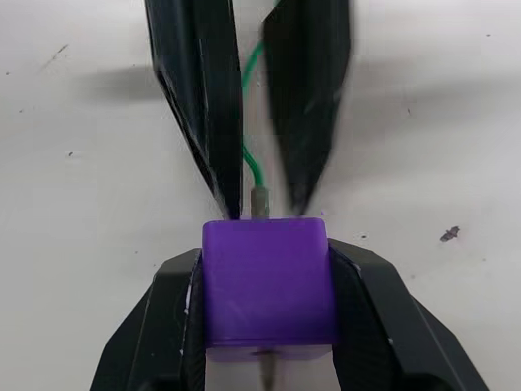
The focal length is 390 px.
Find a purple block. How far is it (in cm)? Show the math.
Position in the image: (266, 266)
Opposite edges: (204, 291), (331, 286)
Span in pixels = √((331 − 204)² + (291 − 286)²) = 127 px
Physical span ≈ 2.7 cm
Distance = focal length × physical span / span in pixels = 390 × 2.7 / 127 = 8.3 cm
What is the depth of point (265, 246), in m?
0.09
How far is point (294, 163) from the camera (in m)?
0.09
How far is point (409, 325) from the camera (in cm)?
6.3
